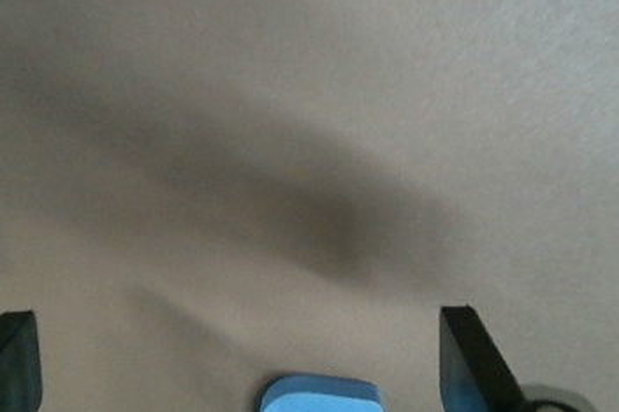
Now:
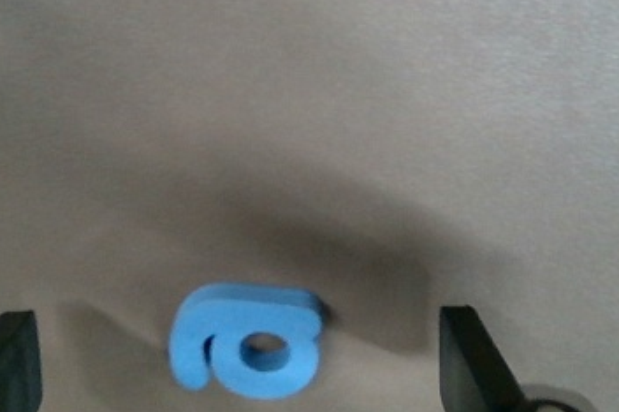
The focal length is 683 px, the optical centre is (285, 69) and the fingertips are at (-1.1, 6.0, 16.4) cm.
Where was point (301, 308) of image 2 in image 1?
[367, 401]
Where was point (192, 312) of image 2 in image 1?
[277, 402]
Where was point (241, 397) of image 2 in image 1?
out of view
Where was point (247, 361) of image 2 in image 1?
out of view
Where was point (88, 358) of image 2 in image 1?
out of view
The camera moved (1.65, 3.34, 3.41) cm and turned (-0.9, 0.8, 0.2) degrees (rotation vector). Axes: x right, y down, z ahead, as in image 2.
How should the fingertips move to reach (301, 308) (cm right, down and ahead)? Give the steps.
Match in image 1: (367, 401)
Lens distortion: small
Corrected for the turn = (367, 401) rotated by (0.9, -0.8, -0.2) degrees = (358, 387)
Disparity in y = 387 - 308 = 79 px
Pixels from centre = 387 - 69 = 318 px
Depth = (focal length · move down - pixels from centre · move ahead) / disparity = (683 · 3.34 - 318 · 3.41) / 79 = (2281.22 - 1084.38) / 79 = 1196.84 / 79 = 15.1 cm
Right of the camera = (x - centre x) · depth / focal length = (301 - 285) · 15.1 / 683 = 0.4 cm
Down from the camera = (y - centre y) · depth / focal length = (308 - 69) · 15.1 / 683 = 5.3 cm
From the fingertips = (right, down, depth) - fingertips = (0.4, 5.3, 15.1) - (-1.1, 6.0, 16.4) = (1.5, -0.7, -1.3) cm
If I closed now, would that point be between the fingertips? yes
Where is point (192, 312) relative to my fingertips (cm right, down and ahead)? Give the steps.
Match in image 1: (277, 402)
Lens distortion: small
Corrected for the turn = (277, 402) rotated by (0.9, -0.8, -0.2) degrees = (269, 389)
Disparity in x = 269 - 192 = 77 px
Pixels from centre = 269 - 285 = -16 px
Depth = (focal length · move right - pixels from centre · move ahead) / disparity = (683 · 1.65 - (-16) · 3.41) / 77 = (1126.95 - (-54.56)) / 77 = 1181.51 / 77 = 15.3 cm
Right of the camera = (x - centre x) · depth / focal length = (192 - 285) · 15.3 / 683 = -2.1 cm
Down from the camera = (y - centre y) · depth / focal length = (312 - 69) · 15.3 / 683 = 5.4 cm
From the fingertips = (right, down, depth) - fingertips = (-2.1, 5.4, 15.3) - (-1.1, 6.0, 16.4) = (-1.0, -0.6, -1.1) cm
If I closed now, would that point be between the fingertips? yes
